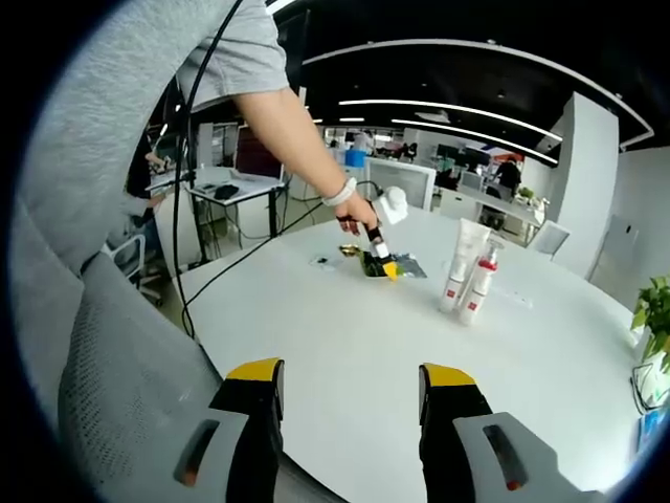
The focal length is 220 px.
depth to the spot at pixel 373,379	28 centimeters
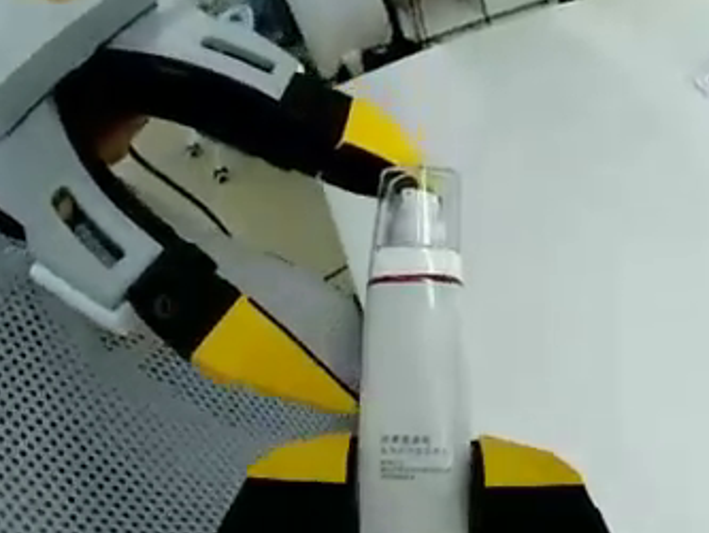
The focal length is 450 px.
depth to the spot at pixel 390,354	11 centimeters
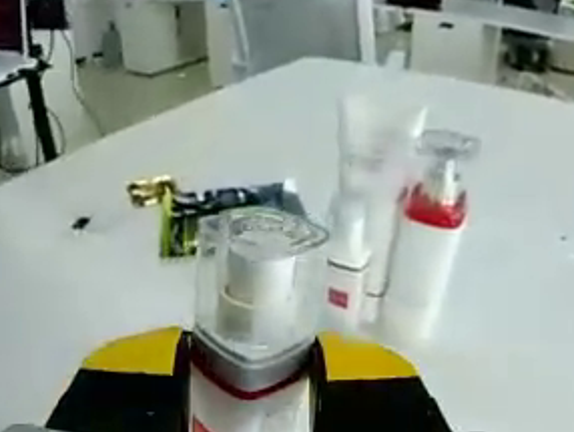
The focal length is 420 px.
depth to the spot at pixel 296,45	118 centimeters
